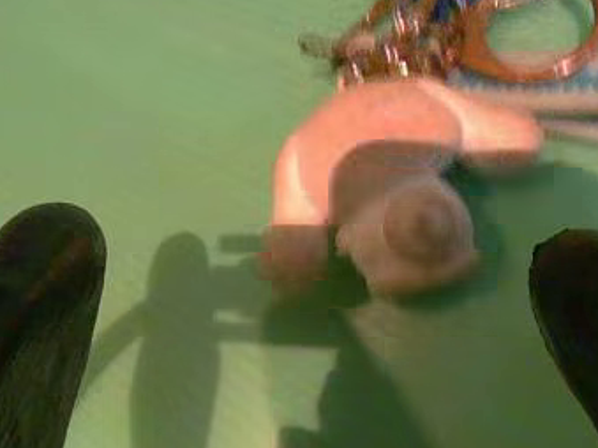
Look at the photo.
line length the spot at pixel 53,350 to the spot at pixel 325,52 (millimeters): 100
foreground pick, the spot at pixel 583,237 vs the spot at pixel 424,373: spot at pixel 583,237
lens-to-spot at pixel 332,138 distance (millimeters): 132
